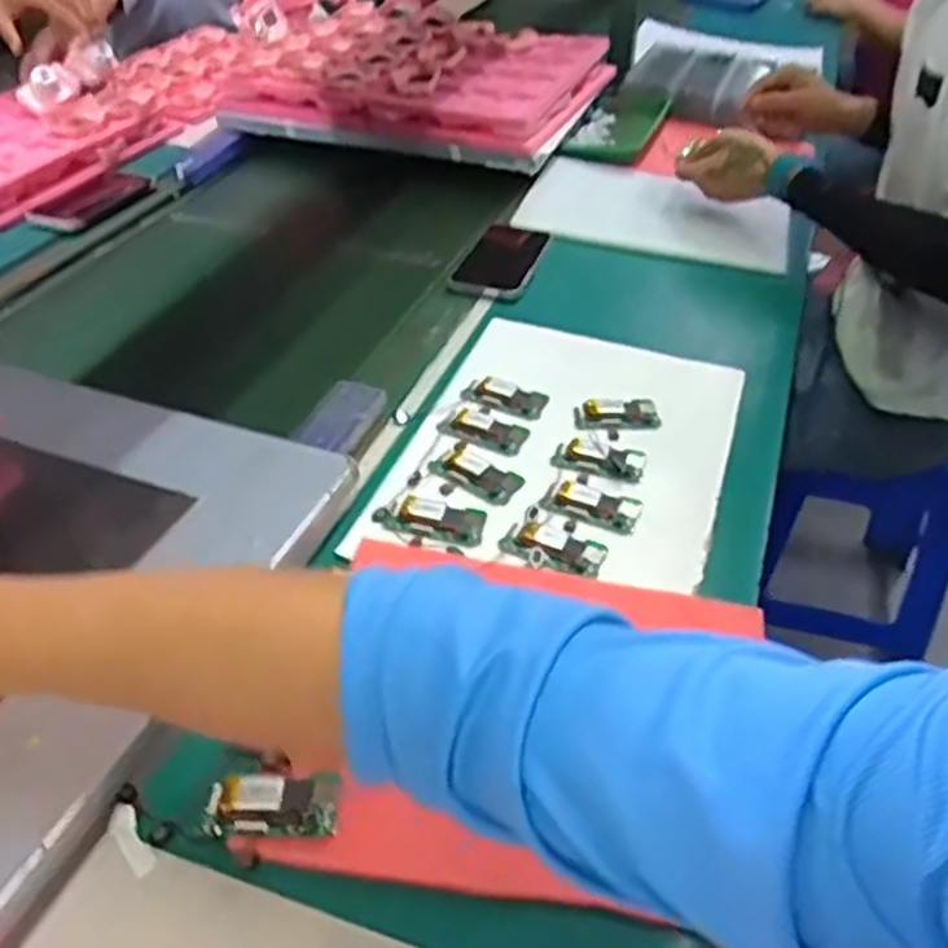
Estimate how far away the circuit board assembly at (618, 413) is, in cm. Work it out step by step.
Opposite edges: (574, 412), (658, 413)
True size ≈ 7.2 cm
Apparent size = √((658 − 574)² + (413 − 412)²) = 84 px
Focal length ≈ 860 px
Distance from the camera = focal length × true size ÷ apparent size = 860 × 7.2 ÷ 84 = 73.7 cm
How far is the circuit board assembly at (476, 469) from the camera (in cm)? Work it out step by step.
Opposite edges: (443, 452), (512, 496)
True size ≈ 6.4 cm
Apparent size = √((512 − 443)² + (496 − 452)²) = 82 px
Distance from the camera = focal length × true size ÷ apparent size = 860 × 6.4 ÷ 82 = 67.1 cm
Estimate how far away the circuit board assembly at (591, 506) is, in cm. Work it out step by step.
Opposite edges: (549, 487), (638, 519)
True size ≈ 7.3 cm
Apparent size = √((638 − 549)² + (519 − 487)²) = 95 px
Distance from the camera = focal length × true size ÷ apparent size = 860 × 7.3 ÷ 95 = 66.1 cm
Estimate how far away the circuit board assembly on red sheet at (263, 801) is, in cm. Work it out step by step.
Opposite edges: (204, 808), (337, 808)
True size ≈ 7.1 cm
Apparent size = 337 − 204 = 133 px
Distance from the camera = focal length × true size ÷ apparent size = 860 × 7.1 ÷ 133 = 45.9 cm
